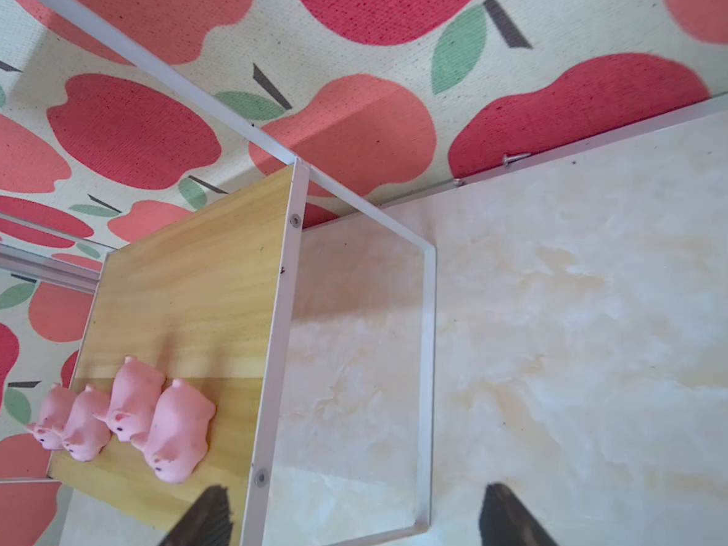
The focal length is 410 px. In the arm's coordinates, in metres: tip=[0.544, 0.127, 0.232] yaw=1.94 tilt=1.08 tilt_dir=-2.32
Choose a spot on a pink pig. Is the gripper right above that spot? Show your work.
Pink pig: pixel (173, 446)
Where the gripper would land: (582, 490)
Error right in the picture ≈ -0.143 m
Error up in the picture ≈ 0.020 m
Picture right, in the arm's axes = (cos(yaw), sin(yaw)) = (cos(1.94), sin(1.94)) = (-0.361, 0.933)
Picture up, in the arm's axes = (-sin(yaw), cos(yaw)) = (-0.933, -0.361)
Move = error right × picture right + error up × picture up = -0.143 × (-0.361, 0.933) + 0.020 × (-0.933, -0.361) = (0.033, -0.141) m
New position = tip + move = (0.544, 0.127) + (0.033, -0.141) = (0.577, -0.014) m
Distance to move = √(0.033² + (-0.141)²) = 0.145 m
Lined up (within 0.02 m)? 0.145 ≥ 0.02, so no
